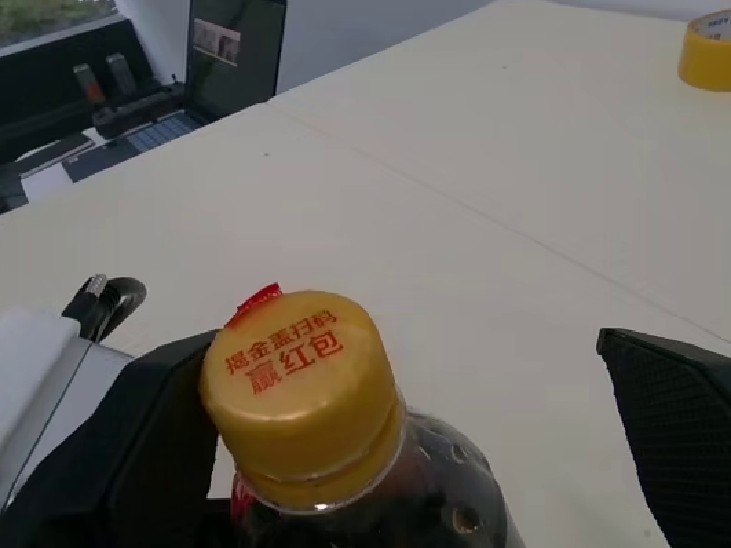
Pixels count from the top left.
Depth to the spot at (65, 349), please. Answer in centimetres.
Answer: Approx. 10.8 cm.
What is the Euclidean distance between the yellow cap at (298, 393) and the spot at (150, 361) (centimetres)?
Answer: Approx. 2.3 cm.
Which one is closer up, the spot at (562, 248) or the yellow cap at (298, 393)?
Answer: The yellow cap at (298, 393).
Checking: how far is the spot at (266, 411) from my camera right now (centimetres)?
Answer: Approx. 7.3 cm.
How long would a straight line from the spot at (562, 248) to the spot at (342, 483) be (centimetres)?
Answer: Approx. 30.2 cm.
Estimate the distance from the camera to the spot at (58, 336). Answer in centimetres.
Answer: Approx. 10.8 cm.
Depth to the spot at (274, 395), please. Answer in centimetres.
Answer: Approx. 7.5 cm.
What distance separates the spot at (150, 361) from the camera (centimetres)?
Answer: Approx. 7.9 cm.
